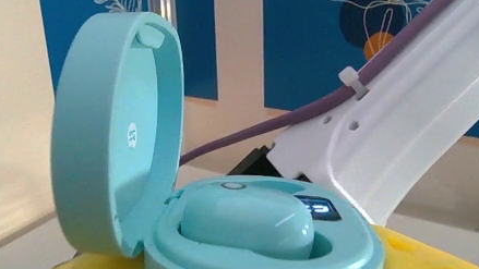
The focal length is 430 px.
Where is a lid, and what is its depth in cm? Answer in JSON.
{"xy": [140, 50], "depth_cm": 8.0}
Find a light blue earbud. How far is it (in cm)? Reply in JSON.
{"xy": [268, 222], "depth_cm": 6.4}
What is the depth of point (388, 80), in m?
0.211
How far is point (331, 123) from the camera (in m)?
0.217
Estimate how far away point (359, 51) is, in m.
0.753
